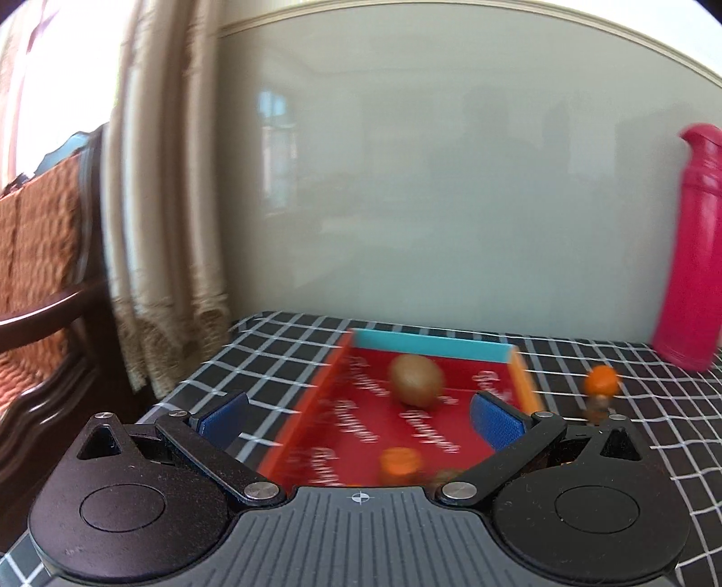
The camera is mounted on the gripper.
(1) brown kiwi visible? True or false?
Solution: true
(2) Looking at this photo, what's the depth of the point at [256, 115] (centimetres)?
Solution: 49
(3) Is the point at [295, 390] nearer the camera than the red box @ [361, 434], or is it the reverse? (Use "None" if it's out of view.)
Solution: red box @ [361, 434]
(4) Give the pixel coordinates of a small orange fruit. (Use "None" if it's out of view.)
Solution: [400, 461]
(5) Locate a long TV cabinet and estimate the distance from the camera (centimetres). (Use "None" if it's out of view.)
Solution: None
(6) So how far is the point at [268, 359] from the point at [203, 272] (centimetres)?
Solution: 23
